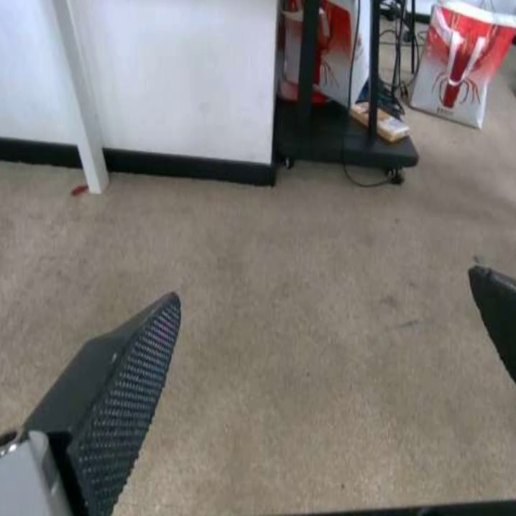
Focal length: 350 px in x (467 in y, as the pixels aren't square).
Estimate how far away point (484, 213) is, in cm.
97.7
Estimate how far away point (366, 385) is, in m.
0.583
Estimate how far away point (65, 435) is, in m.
0.069
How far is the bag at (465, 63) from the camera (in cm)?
123.4
